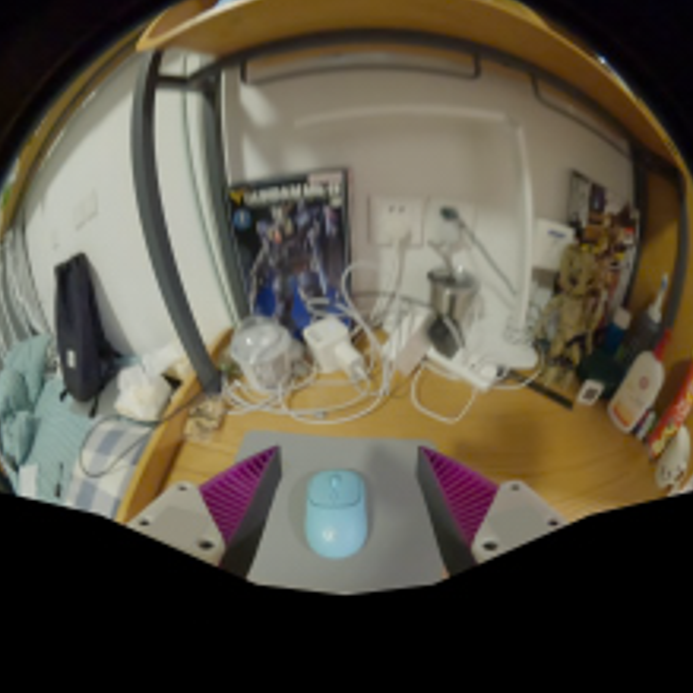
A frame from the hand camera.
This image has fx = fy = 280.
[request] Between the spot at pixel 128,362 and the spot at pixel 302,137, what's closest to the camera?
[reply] spot at pixel 302,137
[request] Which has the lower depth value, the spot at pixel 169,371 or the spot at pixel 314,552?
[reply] spot at pixel 314,552
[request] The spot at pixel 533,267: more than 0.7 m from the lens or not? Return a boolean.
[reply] False
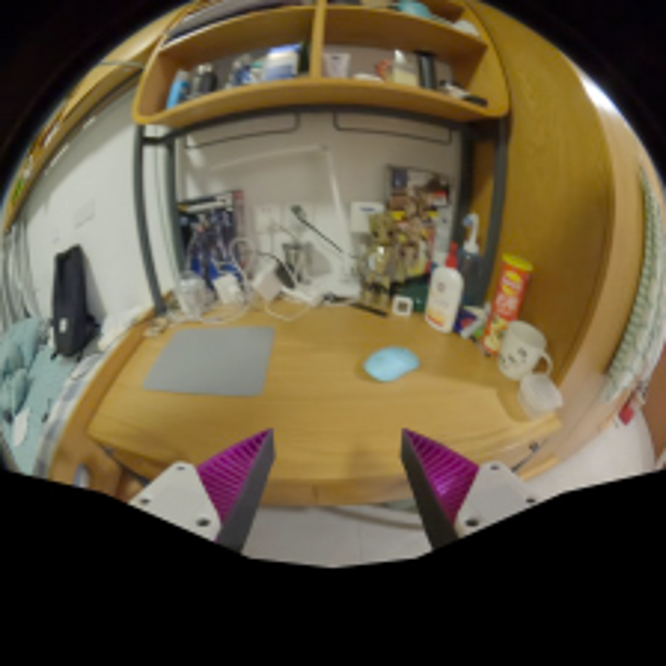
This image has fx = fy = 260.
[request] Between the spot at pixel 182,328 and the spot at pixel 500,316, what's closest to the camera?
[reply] spot at pixel 500,316
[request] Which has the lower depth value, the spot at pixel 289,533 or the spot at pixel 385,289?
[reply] spot at pixel 385,289
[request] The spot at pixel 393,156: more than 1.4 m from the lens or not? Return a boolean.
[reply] False
